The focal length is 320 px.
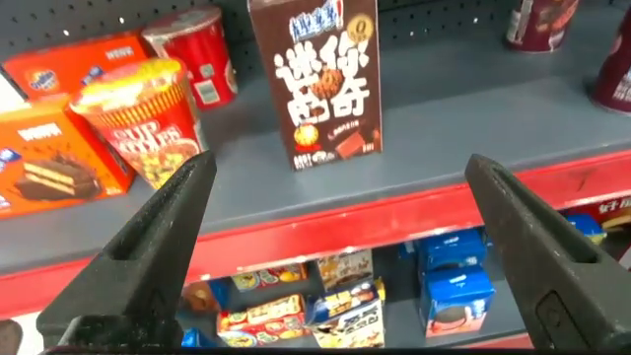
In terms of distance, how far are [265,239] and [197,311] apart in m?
0.473

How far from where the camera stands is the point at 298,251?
29.1cm

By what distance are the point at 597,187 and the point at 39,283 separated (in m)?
0.496

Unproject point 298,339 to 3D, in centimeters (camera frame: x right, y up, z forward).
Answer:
(-3.2, -29.9, 60.6)

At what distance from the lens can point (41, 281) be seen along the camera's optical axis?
0.281 metres

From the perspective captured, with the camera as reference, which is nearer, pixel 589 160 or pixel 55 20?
pixel 589 160

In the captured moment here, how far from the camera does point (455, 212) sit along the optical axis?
282 mm

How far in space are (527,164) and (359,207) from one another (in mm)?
149

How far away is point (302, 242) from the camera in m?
0.287

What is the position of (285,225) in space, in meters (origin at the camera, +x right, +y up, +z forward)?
(-0.026, -0.038, 0.280)

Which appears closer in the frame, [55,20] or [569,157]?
[569,157]

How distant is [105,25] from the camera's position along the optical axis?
0.440 m

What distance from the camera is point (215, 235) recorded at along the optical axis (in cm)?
28.1

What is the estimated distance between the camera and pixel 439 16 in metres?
0.479

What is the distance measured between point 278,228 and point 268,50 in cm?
14.3

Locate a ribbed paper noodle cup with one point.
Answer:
[148,117]

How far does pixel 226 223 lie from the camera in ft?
0.919
